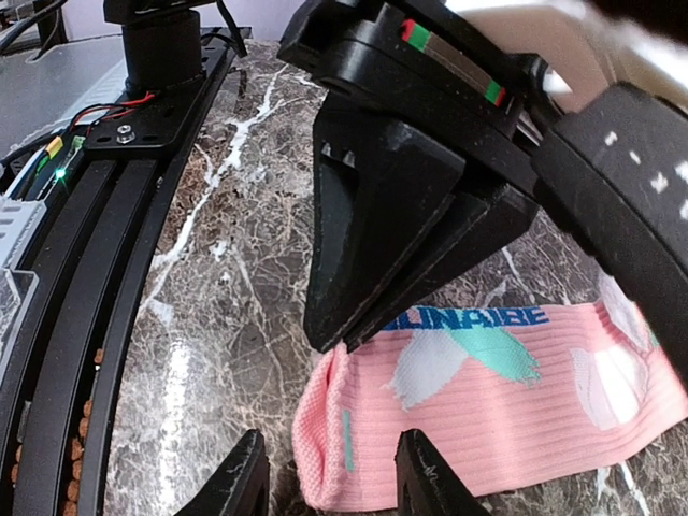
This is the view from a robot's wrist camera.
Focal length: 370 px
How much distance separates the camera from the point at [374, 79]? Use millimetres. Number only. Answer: 65
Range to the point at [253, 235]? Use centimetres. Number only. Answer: 17.8
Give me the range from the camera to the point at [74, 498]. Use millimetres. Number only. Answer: 91
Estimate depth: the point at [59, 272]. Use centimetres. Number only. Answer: 14.8
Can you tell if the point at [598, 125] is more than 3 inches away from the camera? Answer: no
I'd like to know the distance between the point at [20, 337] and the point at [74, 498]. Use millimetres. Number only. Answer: 76
